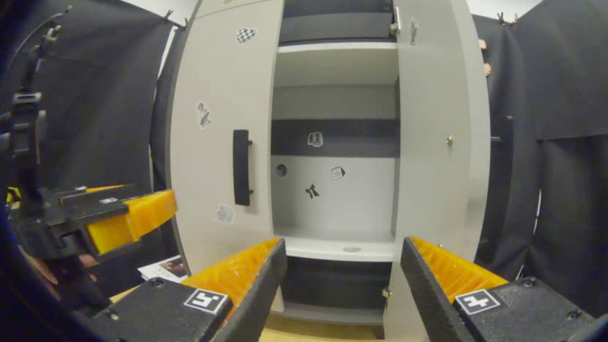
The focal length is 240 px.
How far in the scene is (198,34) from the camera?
1.453 feet

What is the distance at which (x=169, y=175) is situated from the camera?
0.49m

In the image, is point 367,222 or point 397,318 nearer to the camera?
point 397,318

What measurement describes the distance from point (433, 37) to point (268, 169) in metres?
0.35

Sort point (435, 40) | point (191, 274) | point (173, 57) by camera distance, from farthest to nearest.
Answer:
point (173, 57)
point (191, 274)
point (435, 40)

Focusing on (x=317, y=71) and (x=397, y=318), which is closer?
(x=397, y=318)

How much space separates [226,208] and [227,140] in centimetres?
15.6

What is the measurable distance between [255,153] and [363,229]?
447mm

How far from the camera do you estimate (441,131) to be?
0.17 metres

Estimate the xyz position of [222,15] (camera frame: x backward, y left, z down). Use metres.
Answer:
(-0.427, 0.216, -0.409)

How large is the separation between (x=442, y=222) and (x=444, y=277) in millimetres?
90

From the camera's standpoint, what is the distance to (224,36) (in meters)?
0.43

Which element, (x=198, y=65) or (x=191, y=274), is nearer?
(x=198, y=65)

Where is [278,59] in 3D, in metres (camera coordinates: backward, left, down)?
(-0.437, 0.061, -0.257)

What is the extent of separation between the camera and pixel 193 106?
0.45 m

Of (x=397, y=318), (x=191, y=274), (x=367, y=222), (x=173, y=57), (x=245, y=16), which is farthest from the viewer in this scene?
(x=173, y=57)

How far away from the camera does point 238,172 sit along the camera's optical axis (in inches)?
15.91

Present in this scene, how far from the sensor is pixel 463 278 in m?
0.08

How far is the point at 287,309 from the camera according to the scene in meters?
0.51

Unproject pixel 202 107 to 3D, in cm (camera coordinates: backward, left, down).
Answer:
(-44.6, 21.6, -14.1)

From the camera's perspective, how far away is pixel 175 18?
90.6cm

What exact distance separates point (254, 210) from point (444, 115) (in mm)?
378

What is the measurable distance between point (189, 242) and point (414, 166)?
21.04 inches
